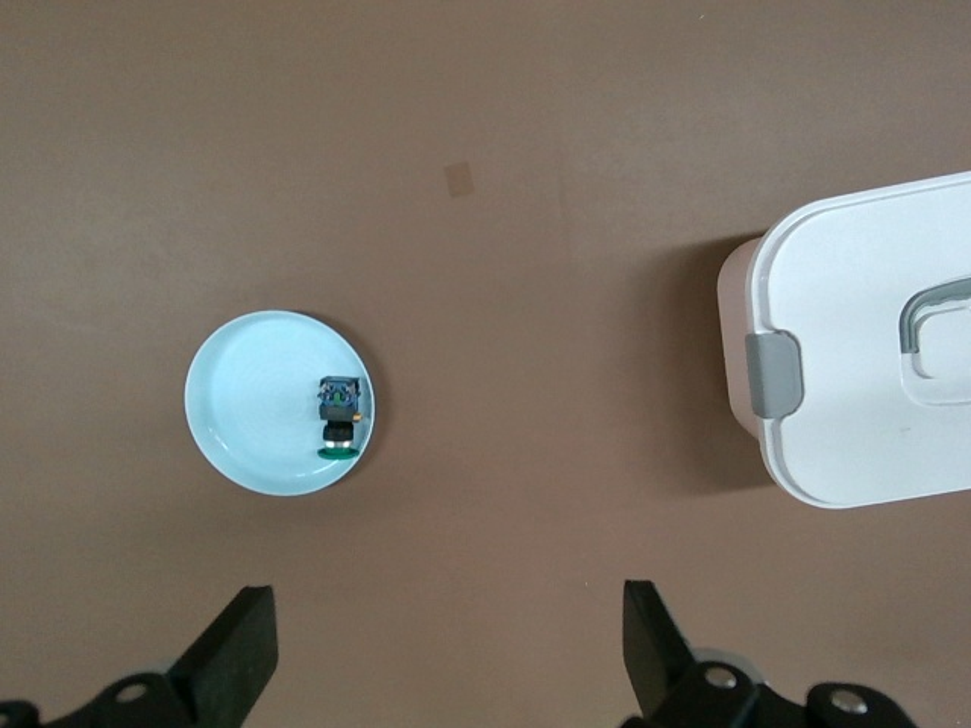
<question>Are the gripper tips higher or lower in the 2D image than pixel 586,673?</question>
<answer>higher</answer>
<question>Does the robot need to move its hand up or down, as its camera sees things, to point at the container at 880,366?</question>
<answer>up</answer>
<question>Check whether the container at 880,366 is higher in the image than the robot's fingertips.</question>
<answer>yes</answer>
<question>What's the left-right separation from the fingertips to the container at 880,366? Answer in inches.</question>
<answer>11.8 right</answer>
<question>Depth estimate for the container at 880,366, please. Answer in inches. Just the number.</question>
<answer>17.1</answer>
